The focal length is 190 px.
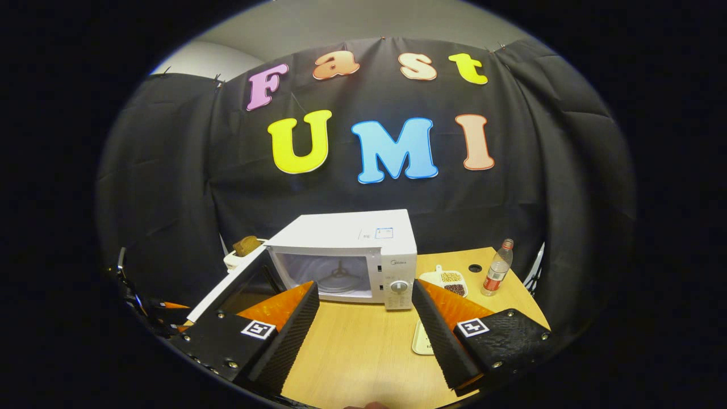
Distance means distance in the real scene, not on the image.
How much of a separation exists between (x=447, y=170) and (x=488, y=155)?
22.2 centimetres

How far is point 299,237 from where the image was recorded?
0.474 m

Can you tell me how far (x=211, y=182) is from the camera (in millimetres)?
733

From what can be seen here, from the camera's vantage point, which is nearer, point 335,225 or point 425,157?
point 335,225

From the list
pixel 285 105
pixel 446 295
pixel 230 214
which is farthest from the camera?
pixel 230 214

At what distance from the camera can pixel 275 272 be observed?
0.467 meters

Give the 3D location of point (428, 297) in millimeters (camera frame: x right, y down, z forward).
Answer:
(46, 73, 110)

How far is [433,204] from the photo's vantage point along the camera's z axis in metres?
0.711

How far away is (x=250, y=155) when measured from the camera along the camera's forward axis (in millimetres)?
731

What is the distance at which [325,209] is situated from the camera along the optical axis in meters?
0.771

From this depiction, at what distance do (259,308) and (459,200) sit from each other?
0.774 meters

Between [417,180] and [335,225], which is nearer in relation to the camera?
[335,225]

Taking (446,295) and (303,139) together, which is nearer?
(446,295)

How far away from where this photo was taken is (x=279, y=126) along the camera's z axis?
68.9 cm

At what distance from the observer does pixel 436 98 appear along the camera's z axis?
60.0 centimetres

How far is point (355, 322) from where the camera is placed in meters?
0.412

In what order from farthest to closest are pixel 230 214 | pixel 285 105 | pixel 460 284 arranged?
pixel 230 214, pixel 285 105, pixel 460 284

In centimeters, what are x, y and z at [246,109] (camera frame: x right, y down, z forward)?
(-61.8, -58.5, 66.0)

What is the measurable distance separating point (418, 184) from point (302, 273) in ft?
1.916

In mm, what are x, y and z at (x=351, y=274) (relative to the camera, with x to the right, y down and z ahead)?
(-41, 247, 558)

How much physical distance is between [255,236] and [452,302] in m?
0.978

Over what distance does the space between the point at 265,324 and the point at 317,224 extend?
0.516 metres

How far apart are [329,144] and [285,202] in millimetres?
356
